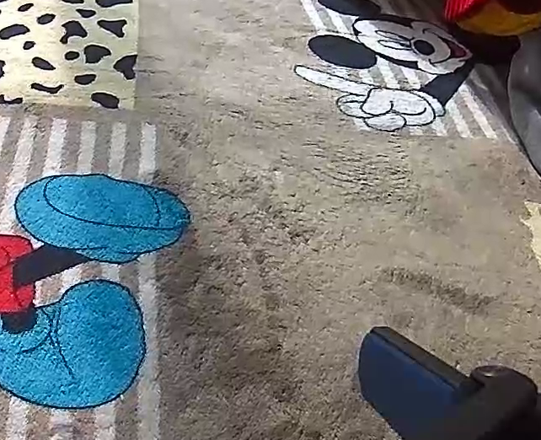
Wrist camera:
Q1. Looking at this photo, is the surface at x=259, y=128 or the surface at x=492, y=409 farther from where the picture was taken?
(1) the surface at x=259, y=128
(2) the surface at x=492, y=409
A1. (1)

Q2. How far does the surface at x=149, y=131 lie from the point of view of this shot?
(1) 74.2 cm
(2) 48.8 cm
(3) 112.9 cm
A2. (2)

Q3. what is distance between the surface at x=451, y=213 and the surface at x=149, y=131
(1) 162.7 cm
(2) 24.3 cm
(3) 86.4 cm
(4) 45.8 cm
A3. (2)

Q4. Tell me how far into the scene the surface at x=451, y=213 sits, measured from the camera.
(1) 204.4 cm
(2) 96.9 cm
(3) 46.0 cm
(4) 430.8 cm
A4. (3)

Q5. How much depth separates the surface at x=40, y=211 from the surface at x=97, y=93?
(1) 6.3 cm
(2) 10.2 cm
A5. (2)

